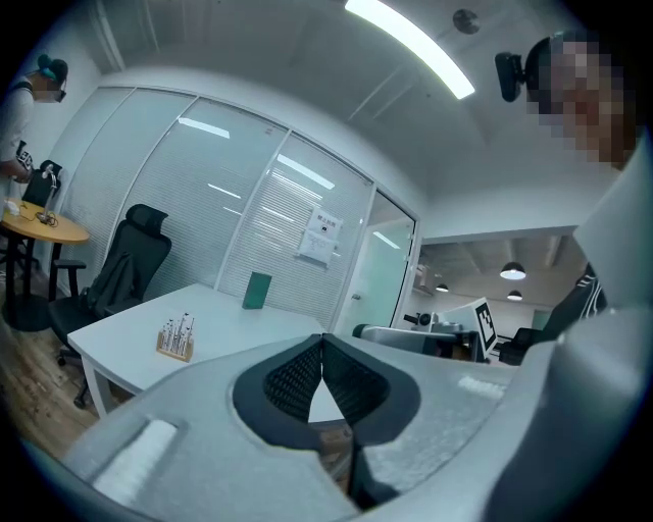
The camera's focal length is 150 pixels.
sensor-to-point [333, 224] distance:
1.48 m
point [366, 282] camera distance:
1.70 m
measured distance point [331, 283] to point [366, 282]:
0.47 m
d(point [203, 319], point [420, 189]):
3.02 m
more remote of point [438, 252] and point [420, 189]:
Point [438, 252]
